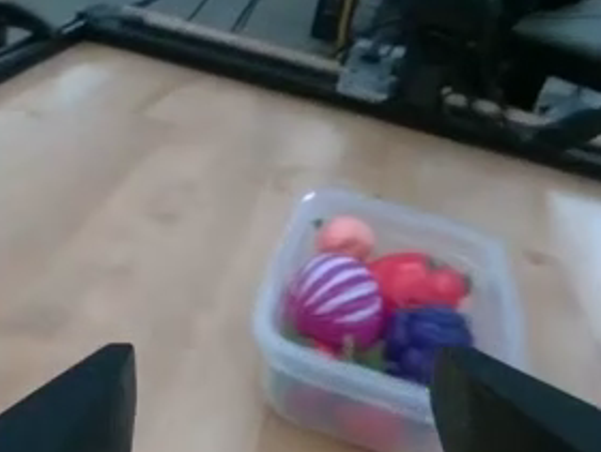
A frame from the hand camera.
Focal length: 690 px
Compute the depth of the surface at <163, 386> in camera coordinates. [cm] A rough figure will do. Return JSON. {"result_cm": 32}
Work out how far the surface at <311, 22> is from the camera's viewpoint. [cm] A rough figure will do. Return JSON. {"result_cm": 375}
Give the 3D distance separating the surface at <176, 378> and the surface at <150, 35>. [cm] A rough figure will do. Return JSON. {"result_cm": 54}
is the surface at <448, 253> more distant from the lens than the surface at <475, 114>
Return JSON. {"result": false}
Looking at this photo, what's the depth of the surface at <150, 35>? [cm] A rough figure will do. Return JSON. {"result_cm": 77}
